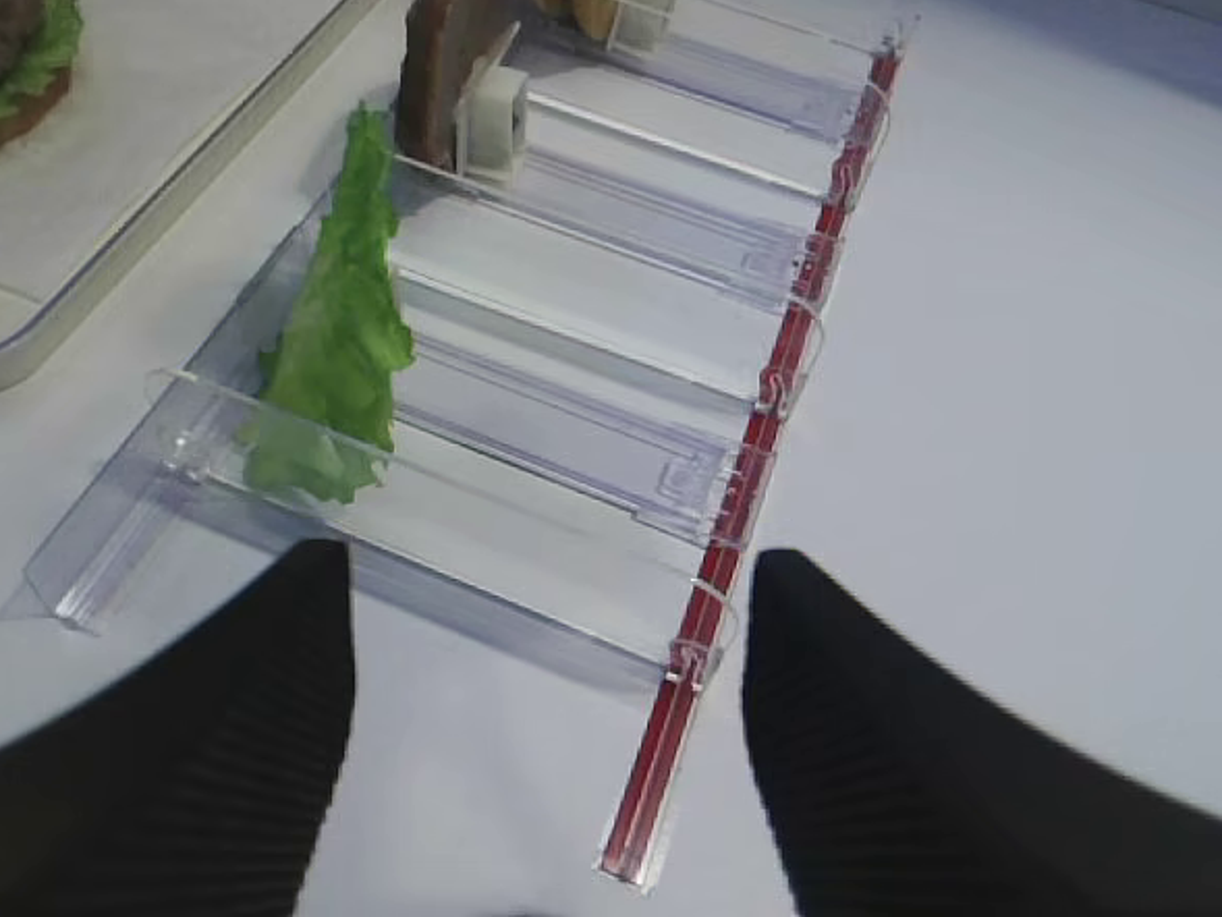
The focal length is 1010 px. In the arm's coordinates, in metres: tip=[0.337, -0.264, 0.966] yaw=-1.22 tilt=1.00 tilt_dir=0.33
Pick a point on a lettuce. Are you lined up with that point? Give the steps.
Lettuce: at (339, 355)
Going straight down, the gripper lands at: (531, 871)
Offset right in the image ≈ -0.056 m
Offset up in the image ≈ 0.115 m
Image right, in the arm's axes = (cos(yaw), sin(yaw)) = (cos(-1.22), sin(-1.22)) = (0.344, -0.939)
Image up, in the arm's axes = (-sin(yaw), cos(yaw)) = (0.939, 0.344)
Move = offset right * image right + offset up * image up = -0.056 * (0.344, -0.939) + 0.115 * (0.939, 0.344) = (0.089, 0.092) m
Target = tip + move = (0.337, -0.264) + (0.089, 0.092) = (0.426, -0.172) m
Length of the move = sqrt(0.089^2 + 0.092^2) = 0.128 m
Lined up (within 0.02 m)? 0.128 >= 0.02, so no
